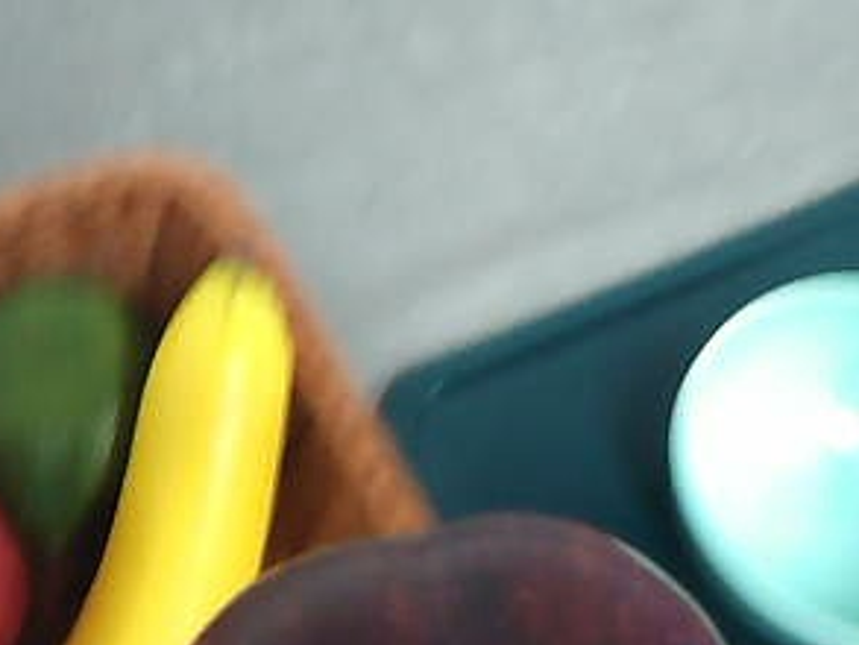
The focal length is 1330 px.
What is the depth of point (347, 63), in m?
0.51
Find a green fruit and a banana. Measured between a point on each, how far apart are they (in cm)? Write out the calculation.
Green fruit: at (63, 356), depth ≈ 36.6 cm
Banana: at (186, 546), depth ≈ 34.6 cm
Difference across the image ≈ 6.3 cm
Depth difference = 36.6 - 34.6 = 2.0 cm
Total distance = √(difference across the image² + depth difference²) = √(6.3² + 2.0²) = 6.6 cm
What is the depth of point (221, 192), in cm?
39.9
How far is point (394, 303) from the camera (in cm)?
46.2
